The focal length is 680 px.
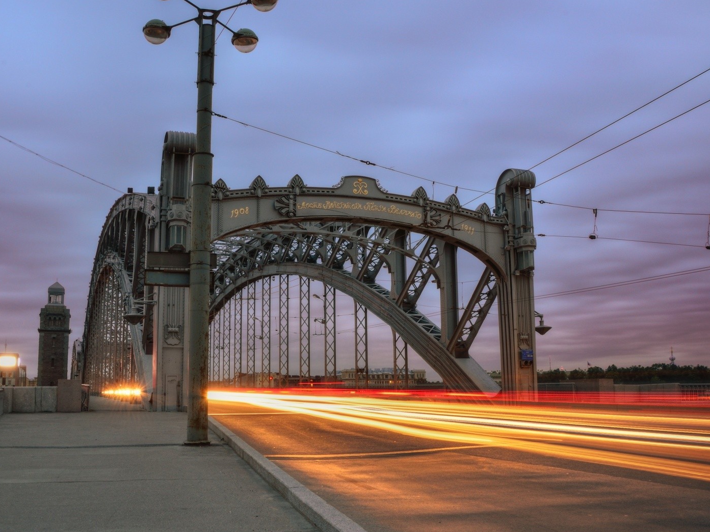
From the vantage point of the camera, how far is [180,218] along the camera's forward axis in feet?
90.7

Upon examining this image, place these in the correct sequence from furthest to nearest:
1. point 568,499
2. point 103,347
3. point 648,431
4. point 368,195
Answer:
point 103,347, point 368,195, point 648,431, point 568,499

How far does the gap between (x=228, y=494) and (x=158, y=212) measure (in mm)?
23458

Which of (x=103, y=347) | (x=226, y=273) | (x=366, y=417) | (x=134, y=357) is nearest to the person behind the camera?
(x=366, y=417)

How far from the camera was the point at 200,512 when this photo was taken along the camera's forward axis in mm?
6539

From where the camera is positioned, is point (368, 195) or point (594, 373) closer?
point (368, 195)

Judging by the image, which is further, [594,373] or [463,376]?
[594,373]

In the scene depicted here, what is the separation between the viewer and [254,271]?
5759cm

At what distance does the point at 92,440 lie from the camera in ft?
45.9

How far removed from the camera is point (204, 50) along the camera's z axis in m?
14.0

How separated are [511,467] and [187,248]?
71.6ft

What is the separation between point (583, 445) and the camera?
13.0 m

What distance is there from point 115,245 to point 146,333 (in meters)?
25.1

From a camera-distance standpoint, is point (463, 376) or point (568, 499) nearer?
point (568, 499)

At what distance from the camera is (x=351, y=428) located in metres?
18.1

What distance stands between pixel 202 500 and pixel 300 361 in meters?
60.2

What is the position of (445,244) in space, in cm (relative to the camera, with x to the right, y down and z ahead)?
(461, -111, 3495)

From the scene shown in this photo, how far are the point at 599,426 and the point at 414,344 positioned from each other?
21.1 metres

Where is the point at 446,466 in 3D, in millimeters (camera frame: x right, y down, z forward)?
(1360, 2976, 10158)

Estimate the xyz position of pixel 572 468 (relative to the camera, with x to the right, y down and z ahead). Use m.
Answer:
(3.11, 2.90, 9.81)

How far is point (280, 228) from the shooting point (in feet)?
107

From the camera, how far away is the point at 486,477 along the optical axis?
897cm

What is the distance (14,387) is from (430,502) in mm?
23314
